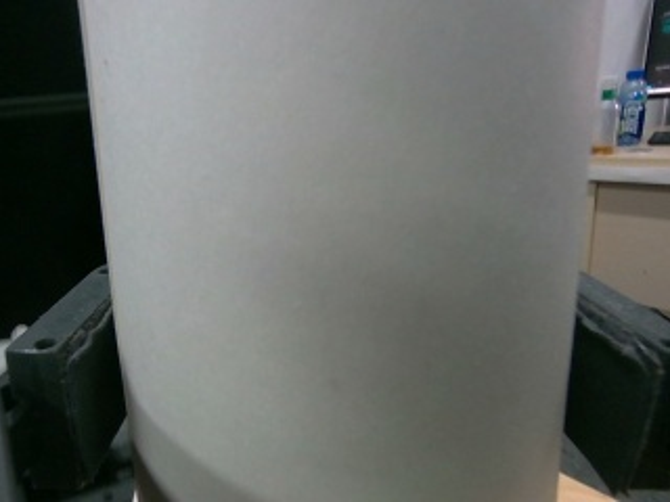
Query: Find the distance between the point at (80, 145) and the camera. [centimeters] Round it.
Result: 107 centimeters
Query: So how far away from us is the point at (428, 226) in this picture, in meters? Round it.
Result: 0.05 meters
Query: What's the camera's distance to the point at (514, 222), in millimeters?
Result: 56 millimeters
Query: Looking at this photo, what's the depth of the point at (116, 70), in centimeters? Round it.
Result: 5 centimeters
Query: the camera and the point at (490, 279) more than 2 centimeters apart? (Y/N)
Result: Y
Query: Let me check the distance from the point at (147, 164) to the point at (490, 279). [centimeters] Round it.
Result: 4 centimeters
